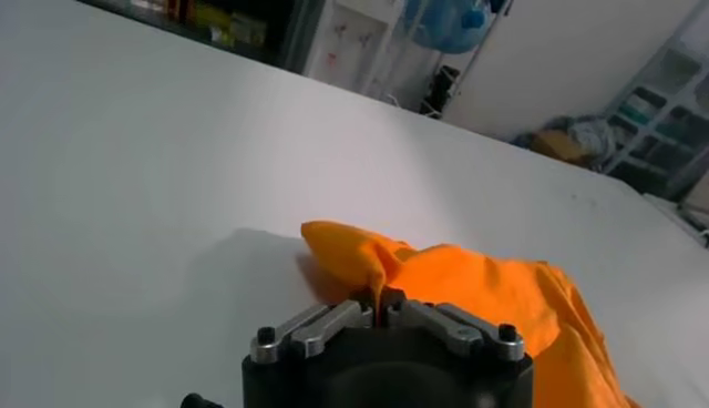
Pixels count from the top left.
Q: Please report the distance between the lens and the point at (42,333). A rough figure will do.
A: approx. 7 inches
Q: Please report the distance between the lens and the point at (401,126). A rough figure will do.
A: approx. 23 inches
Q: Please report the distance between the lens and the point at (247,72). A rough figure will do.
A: approx. 20 inches
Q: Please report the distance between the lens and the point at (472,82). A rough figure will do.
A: approx. 83 inches
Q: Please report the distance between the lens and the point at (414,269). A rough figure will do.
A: approx. 10 inches
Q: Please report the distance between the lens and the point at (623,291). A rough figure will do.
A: approx. 18 inches
